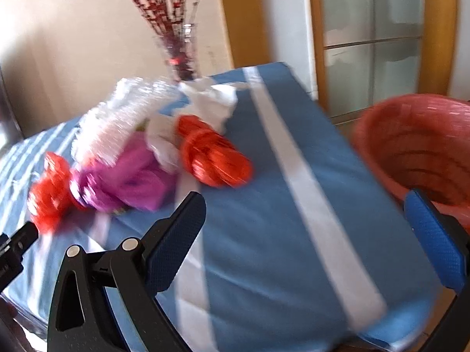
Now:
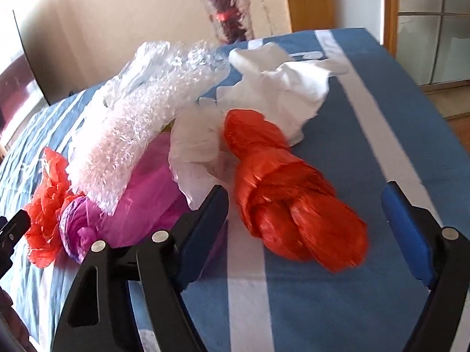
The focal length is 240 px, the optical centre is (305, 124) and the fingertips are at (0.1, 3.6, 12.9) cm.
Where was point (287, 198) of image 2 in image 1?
[206, 148]
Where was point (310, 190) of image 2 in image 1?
[218, 144]
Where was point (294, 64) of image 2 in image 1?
[216, 86]
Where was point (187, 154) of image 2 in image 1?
[156, 135]
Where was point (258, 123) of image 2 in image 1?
[194, 120]
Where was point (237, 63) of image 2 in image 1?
[184, 90]
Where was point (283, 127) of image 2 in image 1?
[211, 123]
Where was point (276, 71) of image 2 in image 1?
[206, 91]
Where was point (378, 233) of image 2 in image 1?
[263, 173]
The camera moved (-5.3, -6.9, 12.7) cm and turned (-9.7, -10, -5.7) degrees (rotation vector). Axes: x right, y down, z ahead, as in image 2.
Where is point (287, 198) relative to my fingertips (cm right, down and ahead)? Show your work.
Match in image 1: (206, 148)
Lens distortion: small
Corrected for the turn = (206, 148) rotated by (9.7, 10, 5.7) degrees = (252, 100)
Disparity in y = 100 - 198 = -98 px
Pixels from centre = 100 - 124 = -24 px
Depth = (focal length × move down - pixels from centre × move ahead) / disparity = (240 × (-6.9) - (-24) × 12.7) / (-98) = (-1656 - (-304.8)) / (-98) = -1351.2 / (-98) = 13.8 cm
Right of the camera ≈ -1.1 cm
Down from the camera ≈ 4.5 cm
Offset = (right, down, depth) - fingertips = (-1.1, 4.5, 13.8) - (0.1, 3.6, 12.9) = (-1.2, 0.9, 0.9) cm
Between the fingers? maybe
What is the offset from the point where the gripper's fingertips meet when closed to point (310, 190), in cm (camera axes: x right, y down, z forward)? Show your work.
Match in image 1: (218, 144)
Lens distortion: small
Corrected for the turn = (218, 144) rotated by (9.7, 10, 5.7) degrees = (263, 97)
Disparity in y = 97 - 190 = -93 px
Pixels from centre = 97 - 124 = -27 px
Depth = (focal length × move down - pixels from centre × move ahead) / disparity = (240 × (-6.9) - (-27) × 12.7) / (-93) = (-1656 - (-342.9)) / (-93) = -1313.1 / (-93) = 14.1 cm
Right of the camera = (x - centre x) × depth / focal length = (310 - 305) × 14.1 / 240 = 0.3 cm
Down from the camera = (y - centre y) × depth / focal length = (190 - 124) × 14.1 / 240 = 3.9 cm
Offset = (right, down, depth) - fingertips = (0.3, 3.9, 14.1) - (0.1, 3.6, 12.9) = (0.2, 0.3, 1.2) cm
Between the fingers? maybe
